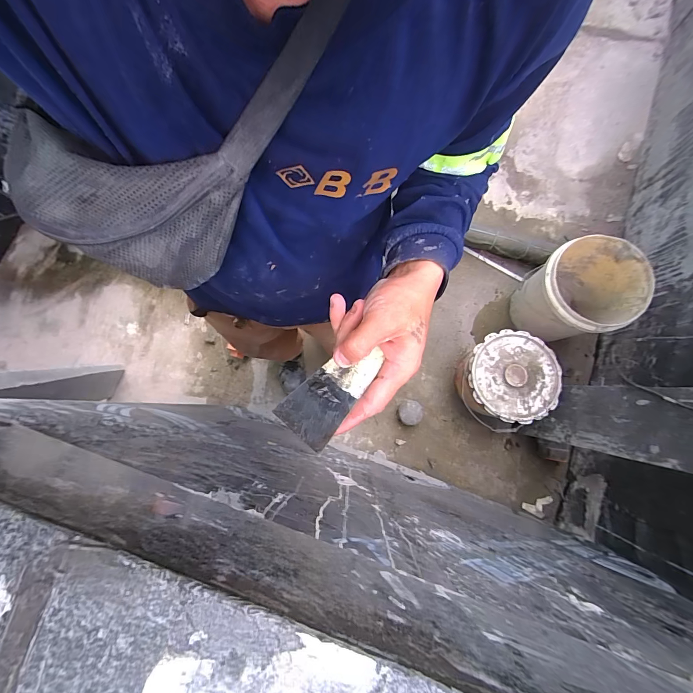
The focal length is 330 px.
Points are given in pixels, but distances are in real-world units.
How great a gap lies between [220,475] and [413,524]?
31.7 centimetres

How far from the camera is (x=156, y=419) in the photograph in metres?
0.657

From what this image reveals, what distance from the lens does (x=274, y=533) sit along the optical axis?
0.930ft

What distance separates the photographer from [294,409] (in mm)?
281

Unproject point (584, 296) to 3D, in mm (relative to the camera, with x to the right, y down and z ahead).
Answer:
(932, -197, 1311)

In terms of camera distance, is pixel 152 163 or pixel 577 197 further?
pixel 577 197

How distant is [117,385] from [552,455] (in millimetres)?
1669

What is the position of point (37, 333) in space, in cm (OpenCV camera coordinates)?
(-129.6, -5.6, 140.3)

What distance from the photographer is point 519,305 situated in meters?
1.345

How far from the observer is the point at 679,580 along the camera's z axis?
2.497ft

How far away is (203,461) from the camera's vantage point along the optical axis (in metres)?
0.495

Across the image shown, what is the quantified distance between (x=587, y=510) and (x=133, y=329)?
180.0cm

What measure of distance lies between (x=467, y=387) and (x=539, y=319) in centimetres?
44.7

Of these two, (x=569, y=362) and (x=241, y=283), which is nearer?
(x=241, y=283)

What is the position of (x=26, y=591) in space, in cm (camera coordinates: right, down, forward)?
(-16.0, 12.3, 16.8)

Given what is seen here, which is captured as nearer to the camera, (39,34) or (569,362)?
(39,34)

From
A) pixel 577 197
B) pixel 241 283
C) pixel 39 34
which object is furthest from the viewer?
pixel 577 197

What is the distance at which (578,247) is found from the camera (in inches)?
45.07

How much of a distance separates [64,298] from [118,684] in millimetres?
1686

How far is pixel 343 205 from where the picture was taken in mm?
291

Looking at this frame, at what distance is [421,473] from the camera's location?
1211 millimetres

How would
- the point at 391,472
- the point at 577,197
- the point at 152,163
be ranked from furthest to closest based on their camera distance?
the point at 577,197
the point at 391,472
the point at 152,163

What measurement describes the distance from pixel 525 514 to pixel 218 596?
52.00 inches
